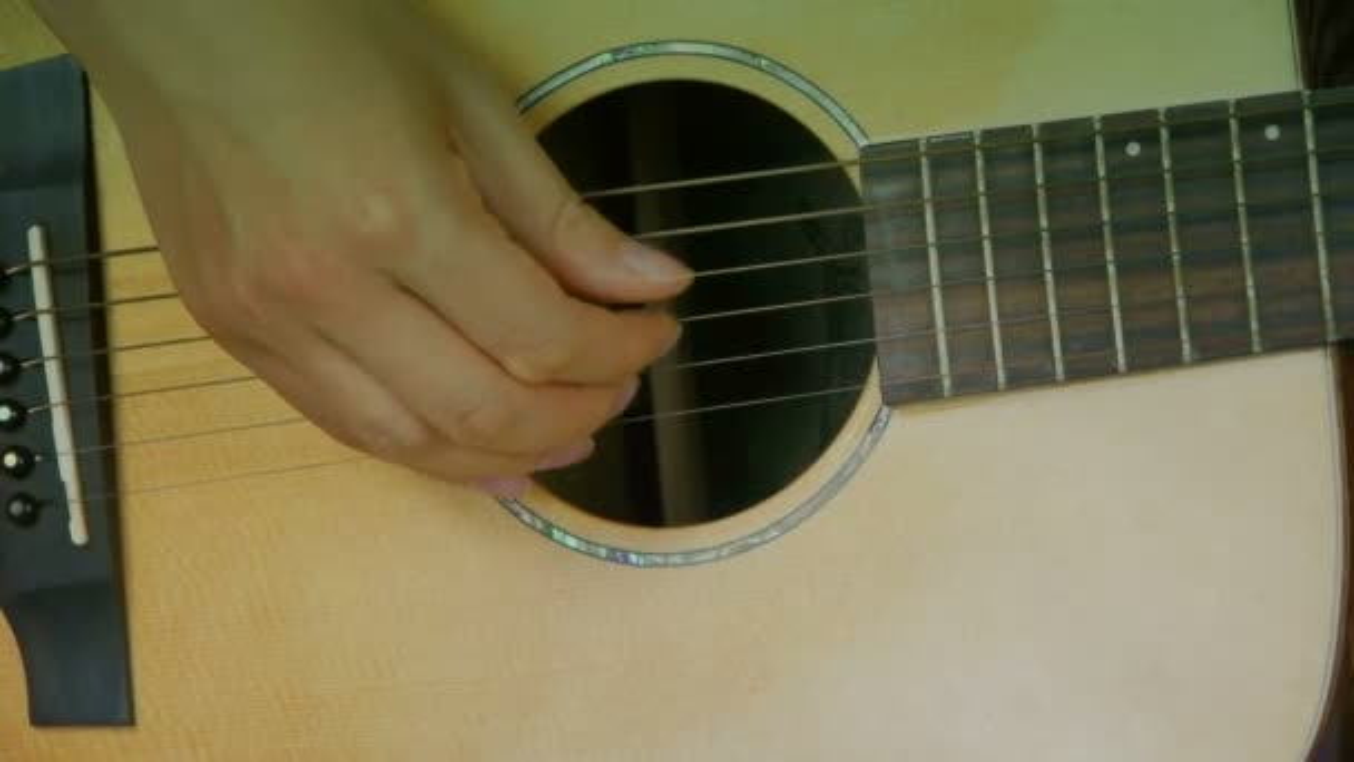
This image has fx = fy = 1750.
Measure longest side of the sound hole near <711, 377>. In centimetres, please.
9.8 cm
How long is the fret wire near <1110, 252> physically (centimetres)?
5.6 cm
